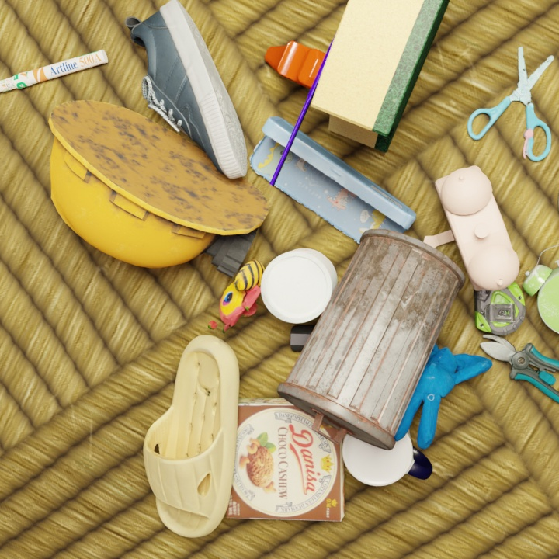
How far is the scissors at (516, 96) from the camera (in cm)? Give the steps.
Edges: (523, 49), (523, 158)
Physical span across the line of sight ≈ 12.9 cm
Span in pixels = 158 - 49 = 109 px
Focal length ≈ 710 px
Distance = focal length · physical span / span in pixels = 710 · 12.9 / 109 = 84.0 cm
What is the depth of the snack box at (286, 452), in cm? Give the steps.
Edges: (284, 399), (284, 520)
Physical span across the line of sight ≈ 14.9 cm
Span in pixels = 520 - 399 = 121 px
Distance = focal length · physical span / span in pixels = 710 · 14.9 / 121 = 87.4 cm
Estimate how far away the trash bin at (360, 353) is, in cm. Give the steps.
Edges: (421, 240), (333, 422)
Physical span across the line of sight ≈ 21.0 cm
Span in pixels = √((421 - 333)² + (422 - 240)²) = 202 px
Distance = focal length · physical span / span in pixels = 710 · 21.0 / 202 = 73.8 cm
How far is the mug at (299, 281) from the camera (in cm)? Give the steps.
Edges: (260, 284), (336, 284)
Physical span across the line of sight ≈ 8.9 cm
Span in pixels = 336 - 260 = 76 px
Distance = focal length · physical span / span in pixels = 710 · 8.9 / 76 = 83.1 cm
